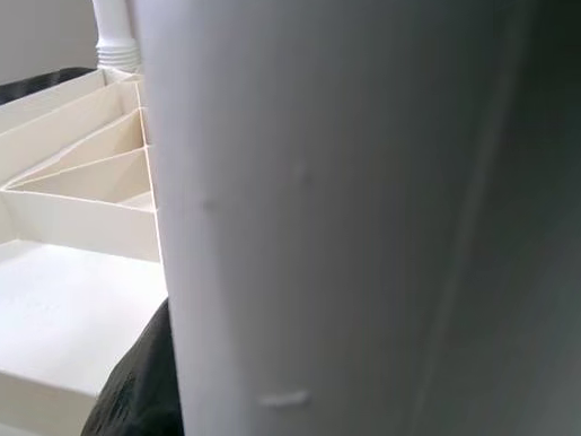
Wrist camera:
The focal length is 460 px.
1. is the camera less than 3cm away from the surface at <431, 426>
no
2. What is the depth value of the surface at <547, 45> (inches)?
~1.6in
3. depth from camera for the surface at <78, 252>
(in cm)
~28.5cm
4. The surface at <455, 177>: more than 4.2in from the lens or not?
no
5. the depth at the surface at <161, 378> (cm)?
~6.4cm
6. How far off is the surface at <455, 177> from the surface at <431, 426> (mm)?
~34mm
